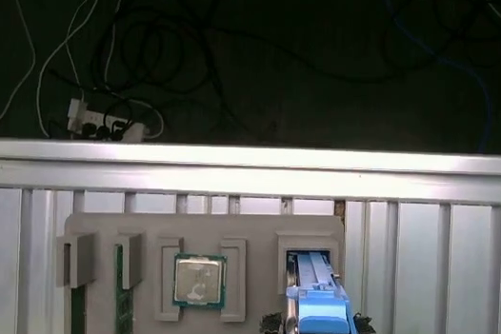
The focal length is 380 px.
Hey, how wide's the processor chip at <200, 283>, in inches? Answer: Maybe 1.4 inches.
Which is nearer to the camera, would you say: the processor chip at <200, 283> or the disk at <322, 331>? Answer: The disk, it seems.
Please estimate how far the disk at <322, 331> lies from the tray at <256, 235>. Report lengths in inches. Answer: approx 5.6 inches
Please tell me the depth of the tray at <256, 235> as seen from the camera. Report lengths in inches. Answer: Somewhere near 10.8 inches.
